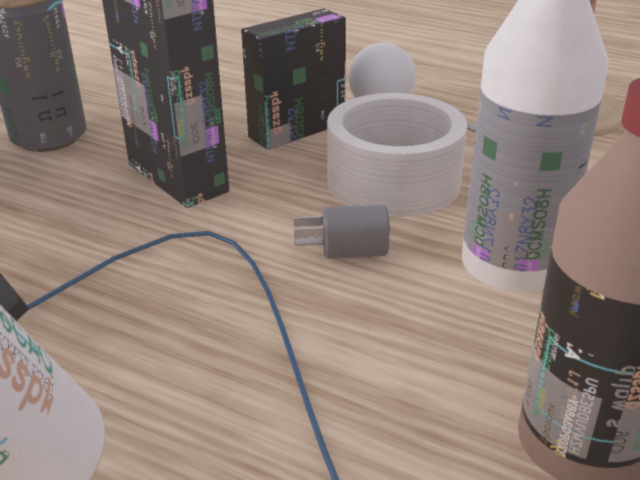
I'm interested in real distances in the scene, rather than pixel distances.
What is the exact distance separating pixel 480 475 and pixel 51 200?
14.00 inches

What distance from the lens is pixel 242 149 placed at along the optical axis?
616 millimetres

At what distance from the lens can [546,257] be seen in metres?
0.45

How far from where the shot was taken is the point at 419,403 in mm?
390

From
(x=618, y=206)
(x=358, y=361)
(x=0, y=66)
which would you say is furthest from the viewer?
(x=0, y=66)

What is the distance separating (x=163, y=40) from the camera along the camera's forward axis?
478mm

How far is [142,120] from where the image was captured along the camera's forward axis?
546 mm

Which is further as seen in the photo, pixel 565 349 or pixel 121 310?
pixel 121 310

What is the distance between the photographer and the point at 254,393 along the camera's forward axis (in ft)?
1.30

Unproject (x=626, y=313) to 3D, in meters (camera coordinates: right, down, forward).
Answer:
(0.113, 0.027, 0.291)

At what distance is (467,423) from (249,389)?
0.359ft

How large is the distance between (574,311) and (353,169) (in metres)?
0.24

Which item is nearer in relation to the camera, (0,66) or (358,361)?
(358,361)

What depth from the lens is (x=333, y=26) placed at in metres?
0.60

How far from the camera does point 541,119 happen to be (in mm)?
401

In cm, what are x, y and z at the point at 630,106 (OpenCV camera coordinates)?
(10.8, -4.6, 27.4)

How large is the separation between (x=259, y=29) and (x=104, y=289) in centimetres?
23.0
